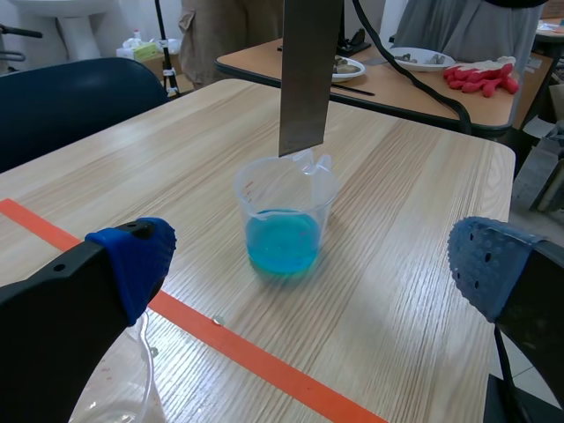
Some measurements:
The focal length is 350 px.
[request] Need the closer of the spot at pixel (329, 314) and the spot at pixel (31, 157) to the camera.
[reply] the spot at pixel (329, 314)
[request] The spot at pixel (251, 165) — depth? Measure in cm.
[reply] 33.5 centimetres
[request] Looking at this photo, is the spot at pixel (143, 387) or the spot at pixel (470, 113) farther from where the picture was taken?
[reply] the spot at pixel (470, 113)
